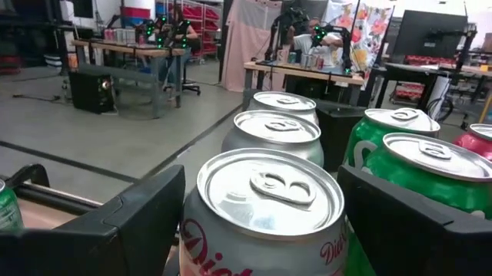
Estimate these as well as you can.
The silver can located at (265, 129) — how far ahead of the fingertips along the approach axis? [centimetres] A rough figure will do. 4 cm
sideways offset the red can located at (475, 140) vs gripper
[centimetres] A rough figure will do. 16 cm right
